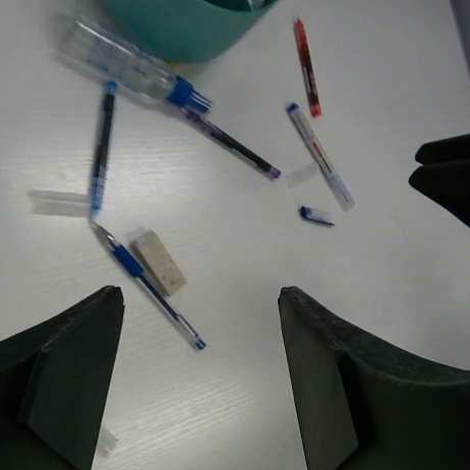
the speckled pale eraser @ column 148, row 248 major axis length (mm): 55
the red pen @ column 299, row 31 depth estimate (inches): 17.9
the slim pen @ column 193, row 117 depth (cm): 36.6
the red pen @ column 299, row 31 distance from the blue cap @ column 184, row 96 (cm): 20.6
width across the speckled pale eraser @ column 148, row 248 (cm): 2.2
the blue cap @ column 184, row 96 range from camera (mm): 342
